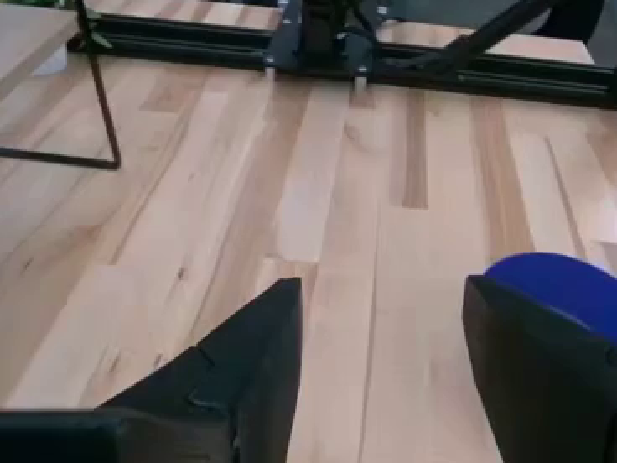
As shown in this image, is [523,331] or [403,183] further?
[403,183]

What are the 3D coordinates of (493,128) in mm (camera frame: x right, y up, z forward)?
(208, 116, 594)

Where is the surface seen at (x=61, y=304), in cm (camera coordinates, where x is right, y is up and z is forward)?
(-17.9, -5.2, 40.6)

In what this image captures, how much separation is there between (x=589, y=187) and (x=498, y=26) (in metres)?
0.215

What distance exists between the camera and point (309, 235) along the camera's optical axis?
46.4 cm

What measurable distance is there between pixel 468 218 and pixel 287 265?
173 millimetres

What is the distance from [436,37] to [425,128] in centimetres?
21.8

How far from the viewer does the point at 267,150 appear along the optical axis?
0.551m

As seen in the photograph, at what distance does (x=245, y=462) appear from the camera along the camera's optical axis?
0.212ft

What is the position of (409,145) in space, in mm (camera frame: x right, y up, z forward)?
(108, 92, 567)

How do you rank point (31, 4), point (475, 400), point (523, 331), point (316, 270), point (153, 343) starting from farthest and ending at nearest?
point (31, 4) → point (316, 270) → point (153, 343) → point (475, 400) → point (523, 331)

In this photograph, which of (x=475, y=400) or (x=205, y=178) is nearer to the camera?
(x=475, y=400)

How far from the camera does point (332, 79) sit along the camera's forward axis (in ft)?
2.165

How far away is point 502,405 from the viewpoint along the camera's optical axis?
87 millimetres

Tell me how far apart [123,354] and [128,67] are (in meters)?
0.414

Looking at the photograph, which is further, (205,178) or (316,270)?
(205,178)

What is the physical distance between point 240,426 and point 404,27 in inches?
30.50

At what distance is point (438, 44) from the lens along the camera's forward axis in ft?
2.367

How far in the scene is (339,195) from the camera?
0.504 meters

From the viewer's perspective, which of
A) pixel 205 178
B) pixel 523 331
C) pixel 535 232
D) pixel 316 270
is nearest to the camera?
pixel 523 331

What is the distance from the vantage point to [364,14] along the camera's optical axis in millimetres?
713

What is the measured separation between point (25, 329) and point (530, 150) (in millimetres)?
494

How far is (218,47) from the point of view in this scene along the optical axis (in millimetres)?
679
